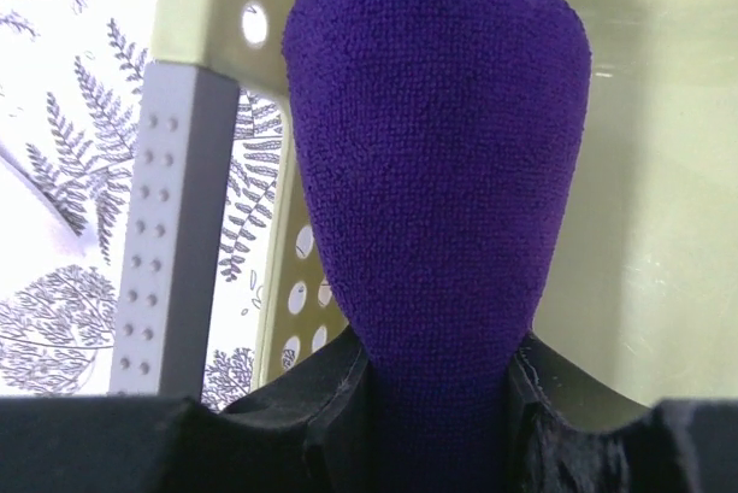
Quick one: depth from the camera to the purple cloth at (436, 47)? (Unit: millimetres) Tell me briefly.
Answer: Somewhere near 84 millimeters.
